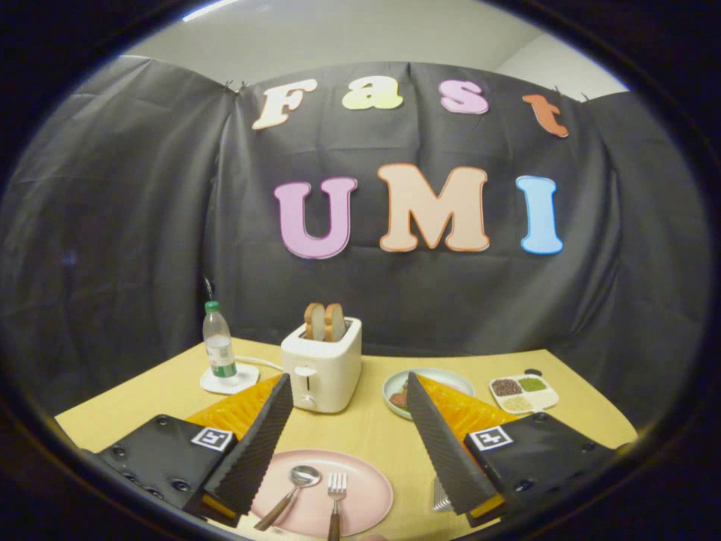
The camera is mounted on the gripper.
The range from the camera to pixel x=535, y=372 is 0.466 m.
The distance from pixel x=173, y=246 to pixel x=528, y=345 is 1.350 m.
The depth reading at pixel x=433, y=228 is 0.704 m.
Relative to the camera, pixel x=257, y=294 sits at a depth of 0.837 m.
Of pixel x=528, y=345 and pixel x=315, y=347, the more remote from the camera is pixel x=528, y=345.
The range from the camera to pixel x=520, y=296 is 0.657 m.
